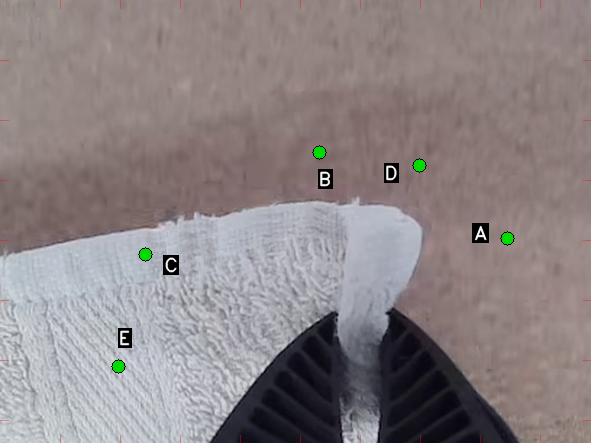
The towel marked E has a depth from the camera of 6in.
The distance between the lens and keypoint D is 6in.
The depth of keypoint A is 6in.
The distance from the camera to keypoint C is 6in.
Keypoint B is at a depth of 6in.
